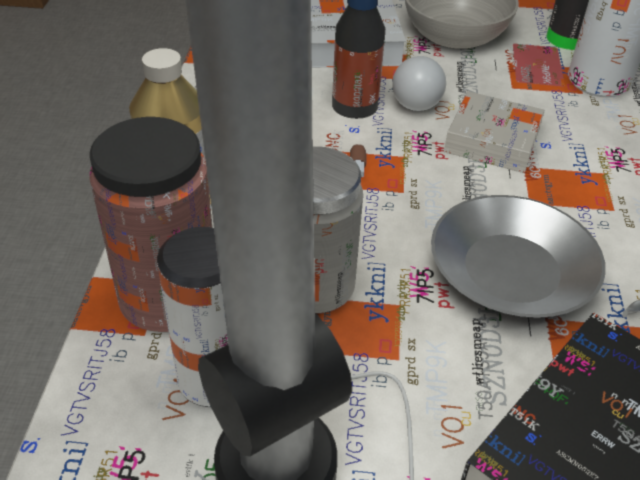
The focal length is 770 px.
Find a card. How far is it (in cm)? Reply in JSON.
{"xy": [537, 65], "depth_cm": 89.7}
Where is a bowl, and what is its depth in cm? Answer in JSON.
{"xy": [461, 15], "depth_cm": 96.4}
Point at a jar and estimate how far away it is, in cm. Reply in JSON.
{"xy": [146, 205], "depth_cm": 50.1}
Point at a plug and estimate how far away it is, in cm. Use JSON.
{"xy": [359, 156], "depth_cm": 74.3}
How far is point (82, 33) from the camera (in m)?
2.190
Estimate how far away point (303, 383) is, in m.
0.408
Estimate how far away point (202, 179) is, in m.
0.523
